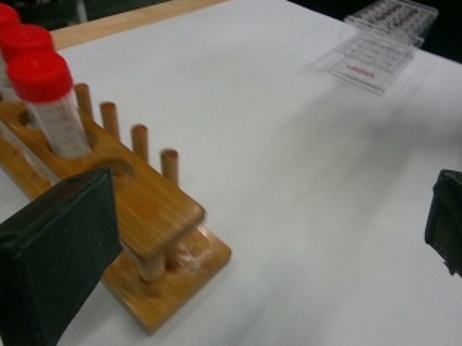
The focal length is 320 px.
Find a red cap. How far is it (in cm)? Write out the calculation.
Location: (39, 76)
Edge pixels: (13, 85), (66, 68)
Size in the image = √((66 − 13)² + (85 − 68)²) = 56 px
Actual size ≈ 2.1 cm
Depth = focal length × actual size ÷ size in the image = 320 × 2.1 ÷ 56 = 12.0 cm
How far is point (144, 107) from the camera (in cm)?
33.0
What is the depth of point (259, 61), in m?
0.436
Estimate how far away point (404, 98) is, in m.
0.414
